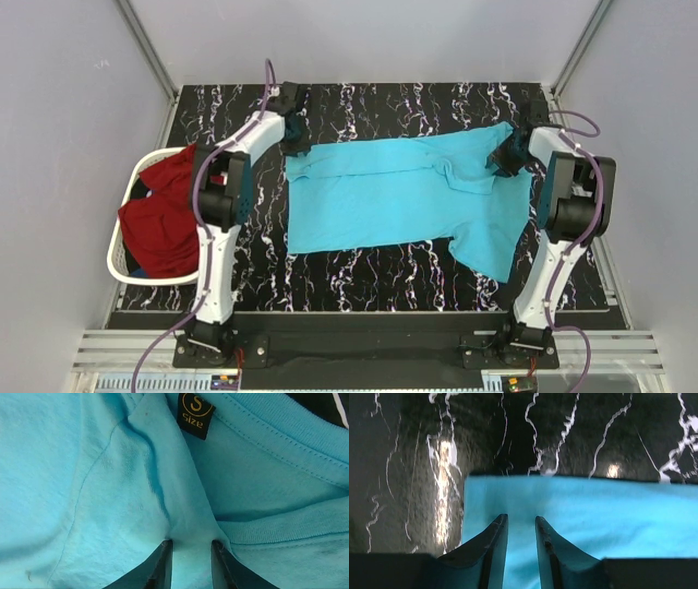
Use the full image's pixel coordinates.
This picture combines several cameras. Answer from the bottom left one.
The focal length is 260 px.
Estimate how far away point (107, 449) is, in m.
0.142
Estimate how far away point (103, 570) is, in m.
0.192
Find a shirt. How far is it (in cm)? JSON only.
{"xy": [79, 451], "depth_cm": 14.9}
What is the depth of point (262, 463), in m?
0.121
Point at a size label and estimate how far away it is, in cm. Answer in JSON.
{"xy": [196, 413], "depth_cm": 11.6}
